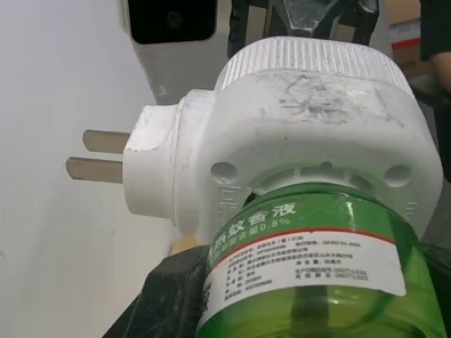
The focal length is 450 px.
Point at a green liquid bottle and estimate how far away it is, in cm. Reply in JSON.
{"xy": [321, 337], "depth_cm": 6.3}
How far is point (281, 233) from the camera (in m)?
0.069
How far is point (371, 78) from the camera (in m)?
0.093
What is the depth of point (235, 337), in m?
0.064
